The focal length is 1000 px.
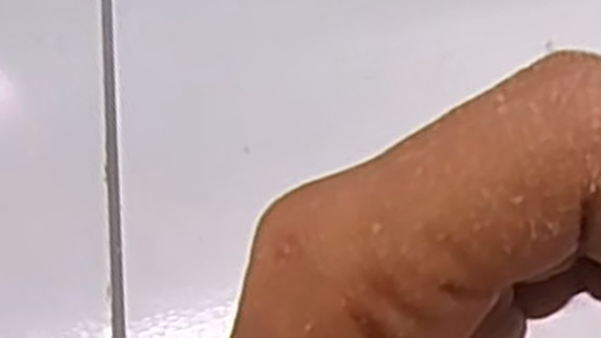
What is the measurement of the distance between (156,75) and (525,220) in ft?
0.648

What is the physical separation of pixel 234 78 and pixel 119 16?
4.7 cm

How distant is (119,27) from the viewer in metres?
0.326

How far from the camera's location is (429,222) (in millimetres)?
139

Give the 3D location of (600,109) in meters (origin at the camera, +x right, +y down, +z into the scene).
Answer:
(0.041, -0.008, 0.133)

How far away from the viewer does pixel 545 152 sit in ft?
0.437

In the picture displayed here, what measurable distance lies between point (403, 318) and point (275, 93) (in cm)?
17.3

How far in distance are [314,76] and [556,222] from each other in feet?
0.595

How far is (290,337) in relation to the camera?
5.71 inches

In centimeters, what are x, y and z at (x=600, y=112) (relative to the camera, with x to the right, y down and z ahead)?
(4.1, -0.8, 13.2)

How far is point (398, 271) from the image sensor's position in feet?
0.460

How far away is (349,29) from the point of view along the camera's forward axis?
31.5 centimetres

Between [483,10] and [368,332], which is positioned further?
[483,10]

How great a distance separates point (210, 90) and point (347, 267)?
17.5 centimetres

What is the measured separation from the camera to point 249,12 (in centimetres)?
32.2

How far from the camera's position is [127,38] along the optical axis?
323 millimetres

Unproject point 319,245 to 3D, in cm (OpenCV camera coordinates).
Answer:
(0.3, 1.1, 14.4)

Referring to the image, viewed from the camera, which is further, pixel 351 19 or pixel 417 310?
pixel 351 19

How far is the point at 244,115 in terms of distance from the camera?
1.000ft

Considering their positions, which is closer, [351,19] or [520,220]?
[520,220]
